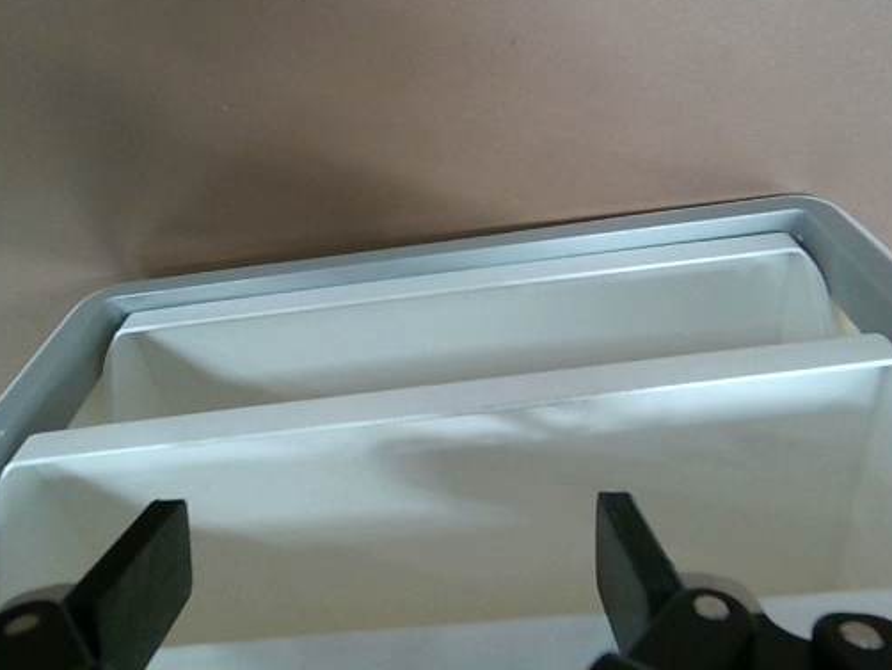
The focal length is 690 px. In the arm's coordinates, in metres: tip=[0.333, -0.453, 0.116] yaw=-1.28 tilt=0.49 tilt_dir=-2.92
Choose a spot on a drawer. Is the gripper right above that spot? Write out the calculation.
Drawer: at (469, 450)
Where the gripper would land: (403, 429)
Gap right in the picture ≈ 0.018 m
Gap up in the picture ≈ -0.006 m
Picture right, in the arm's axes = (cos(yaw), sin(yaw)) = (cos(-1.28), sin(-1.28)) = (0.287, -0.958)
Picture up, in the arm's axes = (-sin(yaw), cos(yaw)) = (0.958, 0.287)
Move = gap right × picture right + gap up × picture up = 0.018 × (0.287, -0.958) + (-0.006) × (0.958, 0.287) = (-0.001, -0.019) m
New position = tip + move = (0.333, -0.453) + (-0.001, -0.019) = (0.332, -0.472) m
Length of the move = √((-0.001)² + (-0.019)²) = 0.019 m
Lined up (within 0.02 m)? 0.019 < 0.02, so yes
